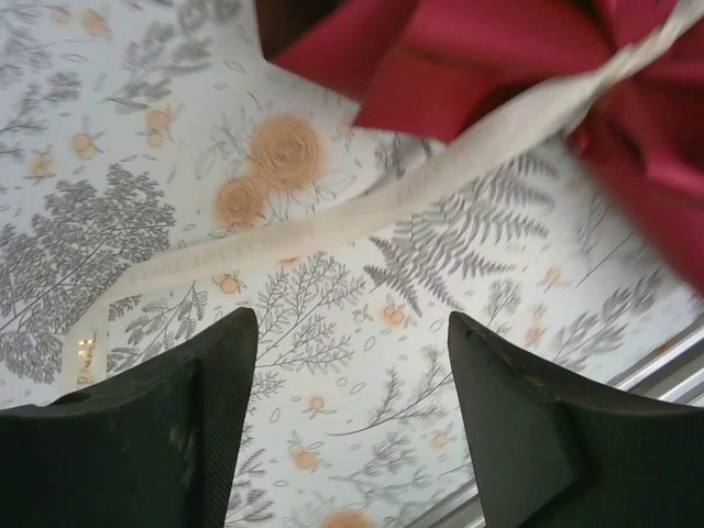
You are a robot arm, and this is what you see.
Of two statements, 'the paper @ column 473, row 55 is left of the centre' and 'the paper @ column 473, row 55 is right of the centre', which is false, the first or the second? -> the first
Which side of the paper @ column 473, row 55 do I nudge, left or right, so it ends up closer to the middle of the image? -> right
